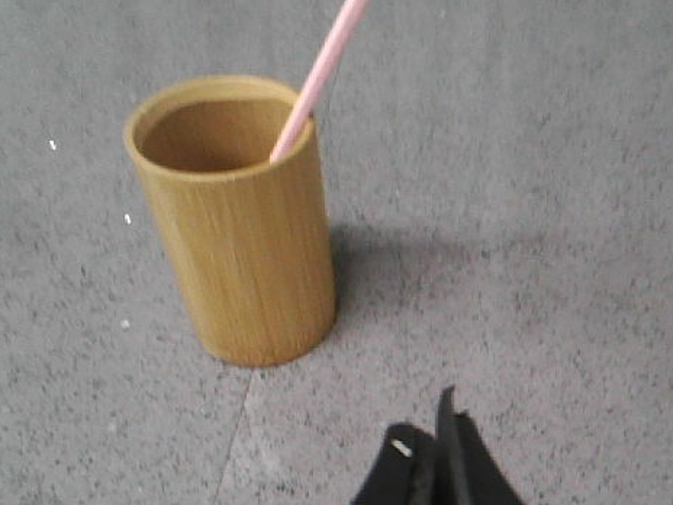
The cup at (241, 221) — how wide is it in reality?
Approximately 7.5 cm
